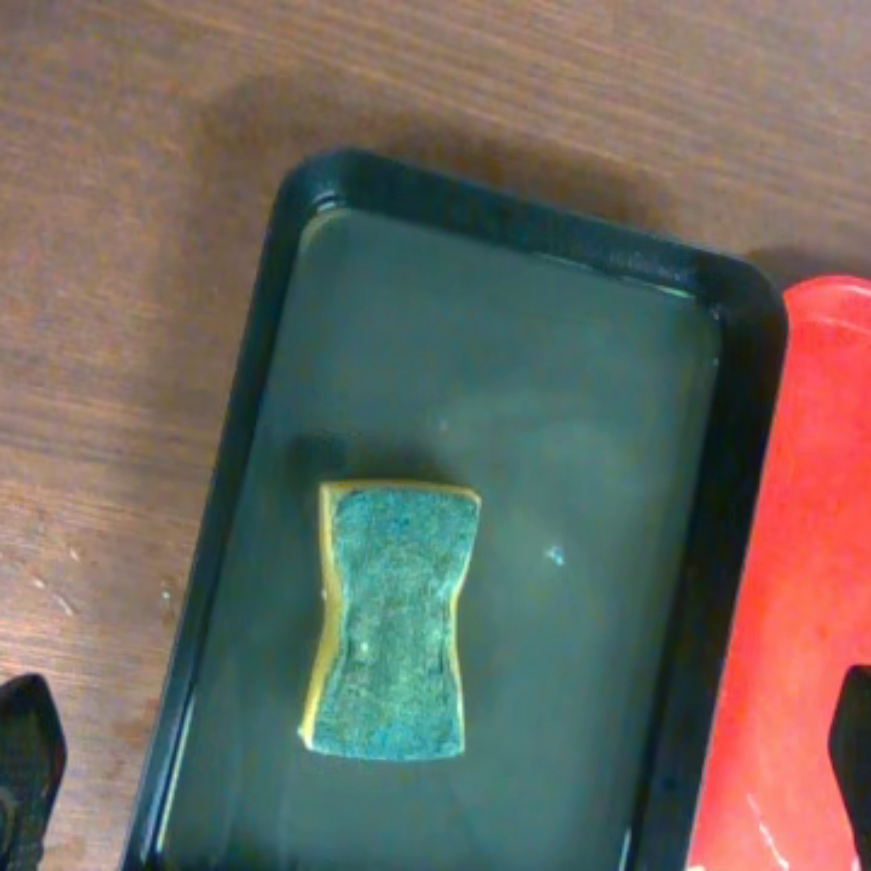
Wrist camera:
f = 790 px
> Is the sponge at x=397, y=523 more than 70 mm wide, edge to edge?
No
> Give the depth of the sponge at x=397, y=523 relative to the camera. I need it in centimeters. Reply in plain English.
The estimated depth of the sponge at x=397, y=523 from the camera is 27.1 cm.
